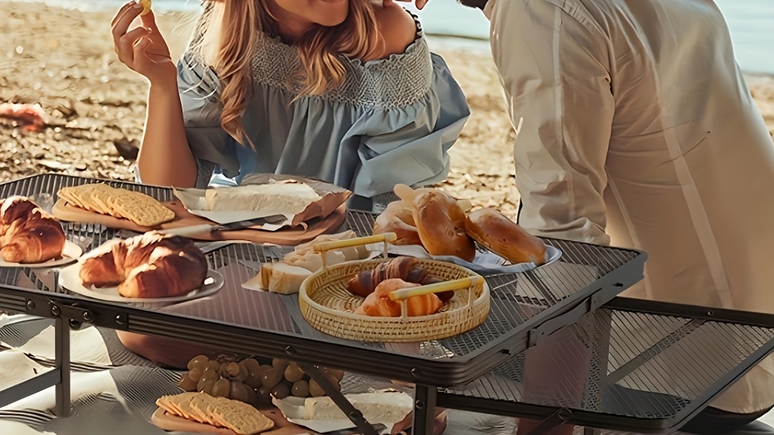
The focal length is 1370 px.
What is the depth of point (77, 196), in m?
2.518
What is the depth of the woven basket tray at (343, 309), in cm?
185.7
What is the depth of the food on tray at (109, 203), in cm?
246.5
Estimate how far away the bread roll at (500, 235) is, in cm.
219.3
